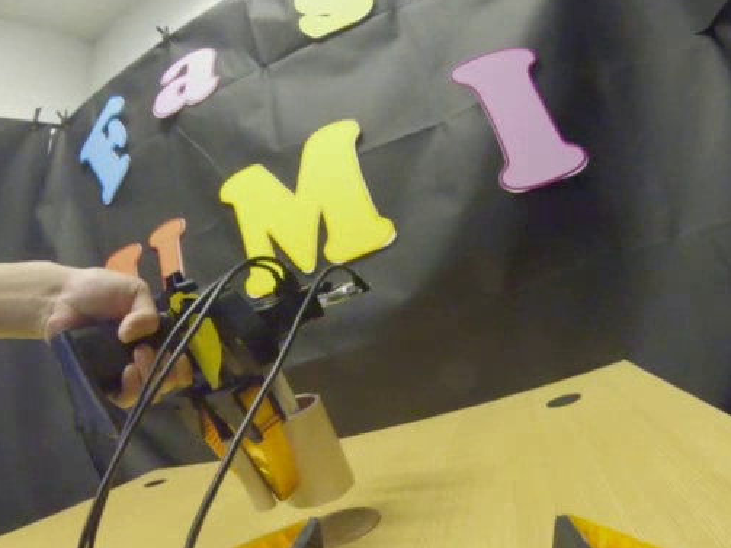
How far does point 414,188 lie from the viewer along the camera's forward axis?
2.554ft

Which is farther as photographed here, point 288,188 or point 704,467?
point 288,188

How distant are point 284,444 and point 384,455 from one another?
0.926 ft

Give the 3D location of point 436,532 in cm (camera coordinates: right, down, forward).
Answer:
(4.7, 21.7, 29.5)

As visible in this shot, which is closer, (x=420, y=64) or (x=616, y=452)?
(x=616, y=452)

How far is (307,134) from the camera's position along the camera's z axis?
3.005ft

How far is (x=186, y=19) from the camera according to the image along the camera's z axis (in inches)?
50.31

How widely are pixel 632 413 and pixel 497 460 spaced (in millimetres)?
150

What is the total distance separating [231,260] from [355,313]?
31.7 cm

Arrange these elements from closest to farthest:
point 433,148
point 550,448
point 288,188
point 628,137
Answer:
point 550,448 → point 628,137 → point 433,148 → point 288,188

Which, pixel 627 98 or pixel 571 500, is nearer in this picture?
pixel 571 500

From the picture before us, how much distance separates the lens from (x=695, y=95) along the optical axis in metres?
0.575

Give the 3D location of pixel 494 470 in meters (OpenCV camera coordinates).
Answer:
(0.117, 0.208, 0.389)

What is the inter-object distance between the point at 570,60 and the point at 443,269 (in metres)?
0.478

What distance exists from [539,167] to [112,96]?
55.11 inches

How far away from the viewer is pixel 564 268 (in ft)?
2.202

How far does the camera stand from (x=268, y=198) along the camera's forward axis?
927 millimetres

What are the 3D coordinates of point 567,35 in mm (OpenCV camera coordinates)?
(336, -501, 681)

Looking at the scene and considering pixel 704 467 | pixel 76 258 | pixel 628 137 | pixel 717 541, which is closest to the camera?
pixel 717 541

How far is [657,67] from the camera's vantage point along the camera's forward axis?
608 millimetres

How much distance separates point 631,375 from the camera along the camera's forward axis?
20.97 inches

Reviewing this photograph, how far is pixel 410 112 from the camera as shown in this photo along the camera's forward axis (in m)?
0.808

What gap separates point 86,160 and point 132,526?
1311mm
